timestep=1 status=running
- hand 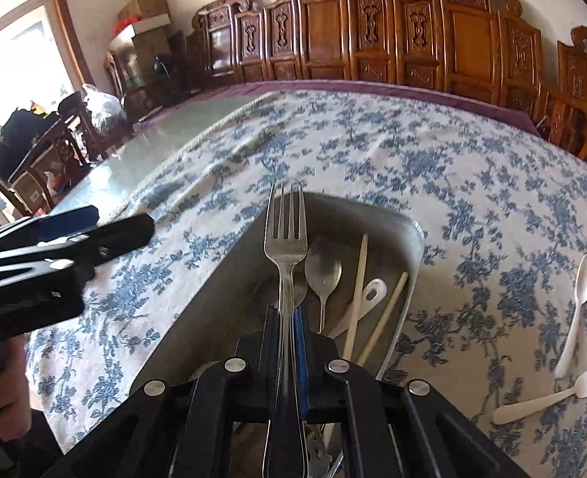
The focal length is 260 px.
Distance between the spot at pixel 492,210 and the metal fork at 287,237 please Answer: Straight line: 24.6 centimetres.
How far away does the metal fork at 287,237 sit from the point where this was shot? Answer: It's about 16.4 centimetres away.
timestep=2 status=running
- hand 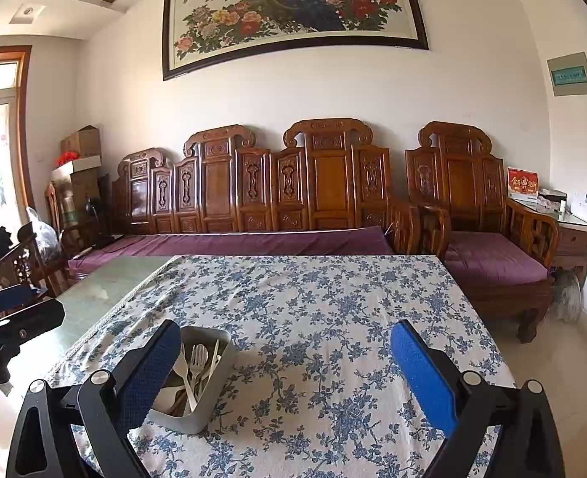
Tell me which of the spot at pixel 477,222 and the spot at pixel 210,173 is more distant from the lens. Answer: The spot at pixel 210,173 sits farther back.
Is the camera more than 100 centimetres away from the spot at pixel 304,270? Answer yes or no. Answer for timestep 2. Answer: No.
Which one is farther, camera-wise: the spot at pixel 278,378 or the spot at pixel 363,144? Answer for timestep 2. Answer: The spot at pixel 363,144 sits farther back.
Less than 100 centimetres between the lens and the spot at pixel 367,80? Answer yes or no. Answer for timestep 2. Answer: No.
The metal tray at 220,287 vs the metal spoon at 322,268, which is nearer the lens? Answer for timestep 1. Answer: Closer: the metal tray
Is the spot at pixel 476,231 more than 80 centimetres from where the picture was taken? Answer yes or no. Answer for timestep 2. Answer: Yes.
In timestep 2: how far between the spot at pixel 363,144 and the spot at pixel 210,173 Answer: They're about 96.5 centimetres apart.
